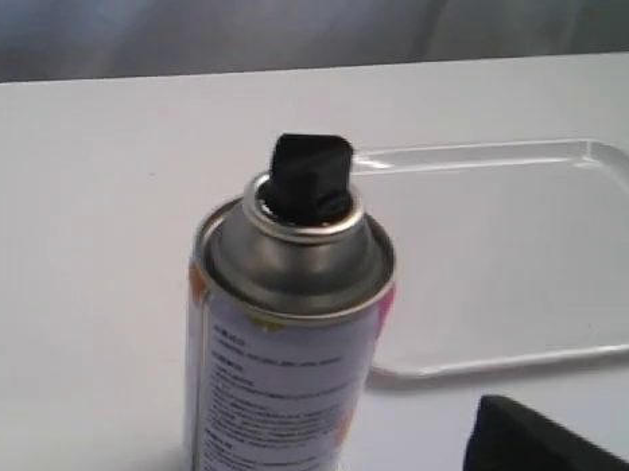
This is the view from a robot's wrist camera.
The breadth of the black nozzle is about 21 mm.
